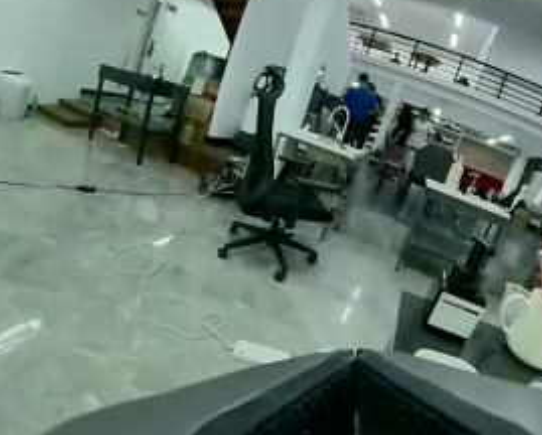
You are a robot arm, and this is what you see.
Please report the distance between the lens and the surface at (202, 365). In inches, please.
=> 44.6 in
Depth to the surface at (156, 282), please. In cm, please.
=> 153.3 cm
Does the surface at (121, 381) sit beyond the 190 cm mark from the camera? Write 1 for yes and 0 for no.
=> 0
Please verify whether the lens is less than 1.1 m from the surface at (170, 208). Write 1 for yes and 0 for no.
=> 0
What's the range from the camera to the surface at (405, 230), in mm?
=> 2581 mm
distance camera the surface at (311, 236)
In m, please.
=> 2.536 m
